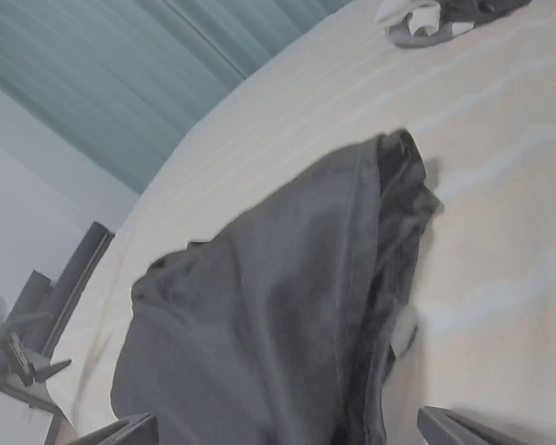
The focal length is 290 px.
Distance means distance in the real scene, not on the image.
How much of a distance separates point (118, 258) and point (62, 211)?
1.93 m

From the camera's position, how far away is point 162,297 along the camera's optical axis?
24.9 cm

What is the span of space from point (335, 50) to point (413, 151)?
49.7 centimetres

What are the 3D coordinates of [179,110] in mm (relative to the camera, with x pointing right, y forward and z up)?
(-668, 1902, 782)

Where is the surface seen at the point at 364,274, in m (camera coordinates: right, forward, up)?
(0.036, 0.117, -0.021)

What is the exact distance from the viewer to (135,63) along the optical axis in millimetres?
1663

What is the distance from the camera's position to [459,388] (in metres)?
0.09

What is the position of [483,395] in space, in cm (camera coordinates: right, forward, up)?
(7.6, 7.9, -6.0)

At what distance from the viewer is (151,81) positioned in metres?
1.76

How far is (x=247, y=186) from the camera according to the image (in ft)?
1.22

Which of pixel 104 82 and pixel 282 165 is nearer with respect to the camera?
pixel 282 165

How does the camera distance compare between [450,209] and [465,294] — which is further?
[450,209]

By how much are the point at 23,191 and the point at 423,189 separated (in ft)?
9.21

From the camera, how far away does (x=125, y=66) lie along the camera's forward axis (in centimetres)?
168.6

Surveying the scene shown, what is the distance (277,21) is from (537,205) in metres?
1.65

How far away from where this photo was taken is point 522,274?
0.10m

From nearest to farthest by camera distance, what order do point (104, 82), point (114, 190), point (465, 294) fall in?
1. point (465, 294)
2. point (104, 82)
3. point (114, 190)

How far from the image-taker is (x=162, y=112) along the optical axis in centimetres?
192.9

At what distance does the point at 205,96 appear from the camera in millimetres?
1793

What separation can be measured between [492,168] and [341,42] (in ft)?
1.81

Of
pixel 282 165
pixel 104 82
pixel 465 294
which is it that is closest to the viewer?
pixel 465 294

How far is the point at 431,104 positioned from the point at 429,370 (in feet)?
0.68

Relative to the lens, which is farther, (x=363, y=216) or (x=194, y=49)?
(x=194, y=49)
